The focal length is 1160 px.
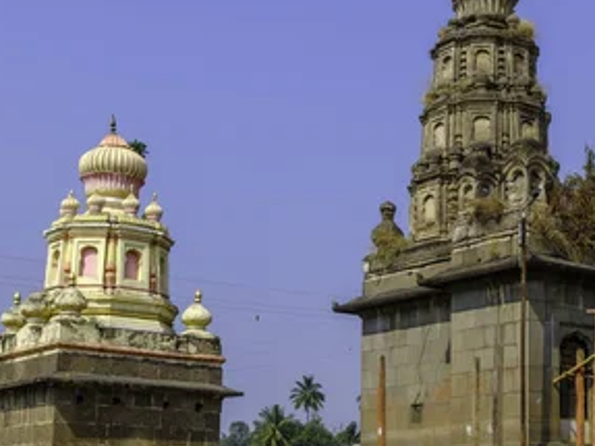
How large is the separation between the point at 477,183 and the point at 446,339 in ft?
11.4

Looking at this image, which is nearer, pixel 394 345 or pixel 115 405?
pixel 115 405

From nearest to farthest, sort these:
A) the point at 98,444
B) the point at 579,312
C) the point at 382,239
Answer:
the point at 98,444
the point at 579,312
the point at 382,239

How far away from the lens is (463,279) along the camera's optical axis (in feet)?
72.9

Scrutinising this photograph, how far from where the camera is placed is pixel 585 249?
22.2 meters

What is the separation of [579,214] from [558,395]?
3614mm

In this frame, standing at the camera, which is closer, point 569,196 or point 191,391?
point 191,391

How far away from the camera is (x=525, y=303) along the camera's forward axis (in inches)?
825

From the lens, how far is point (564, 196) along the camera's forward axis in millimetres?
22527

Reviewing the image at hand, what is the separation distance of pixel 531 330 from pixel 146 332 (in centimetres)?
729

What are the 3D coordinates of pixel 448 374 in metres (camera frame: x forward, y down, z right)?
(22.89, 3.02, 3.02)

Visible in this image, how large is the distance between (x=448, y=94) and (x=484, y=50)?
1421 millimetres

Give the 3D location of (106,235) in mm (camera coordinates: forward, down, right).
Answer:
(19477, 213, -3137)

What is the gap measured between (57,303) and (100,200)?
8.23ft

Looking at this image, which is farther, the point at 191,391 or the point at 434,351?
the point at 434,351

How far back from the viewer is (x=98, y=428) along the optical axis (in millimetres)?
17237

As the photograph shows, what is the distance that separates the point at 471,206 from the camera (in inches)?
908

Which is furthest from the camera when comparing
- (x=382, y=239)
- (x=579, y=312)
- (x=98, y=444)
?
(x=382, y=239)

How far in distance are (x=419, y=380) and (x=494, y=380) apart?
3815 mm

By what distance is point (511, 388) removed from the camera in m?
20.9

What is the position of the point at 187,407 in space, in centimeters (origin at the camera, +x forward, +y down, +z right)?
(1815, 288, -171)

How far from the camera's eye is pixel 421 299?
24.1 meters

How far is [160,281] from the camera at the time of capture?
1988 cm
